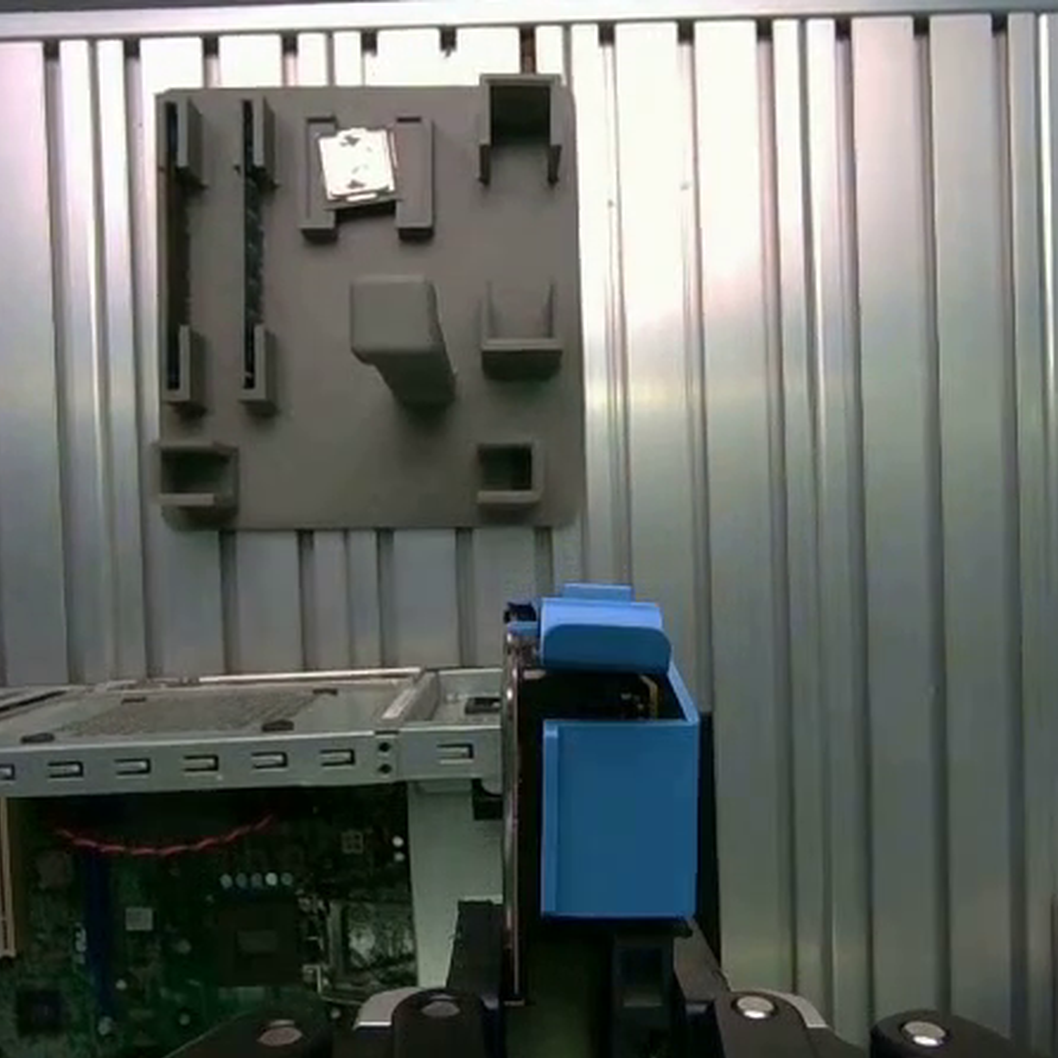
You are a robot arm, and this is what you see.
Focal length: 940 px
The width across the grey holder tray at (371, 243) works out to 20 cm.
